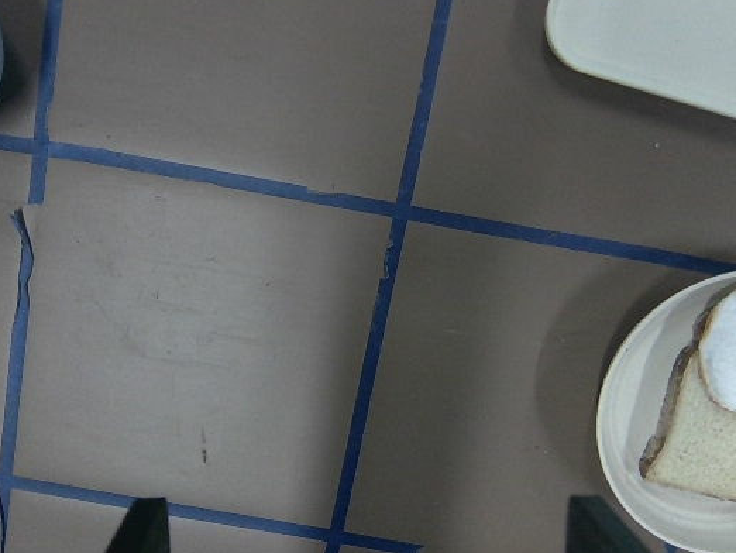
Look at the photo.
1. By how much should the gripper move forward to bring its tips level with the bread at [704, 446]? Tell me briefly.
27.5 centimetres along the approach axis.
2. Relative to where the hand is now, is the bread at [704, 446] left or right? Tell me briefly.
Right, as far as I can tell.
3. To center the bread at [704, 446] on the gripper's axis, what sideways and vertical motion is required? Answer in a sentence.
It's 25.1 centimetres to the right and 8.7 centimetres down.
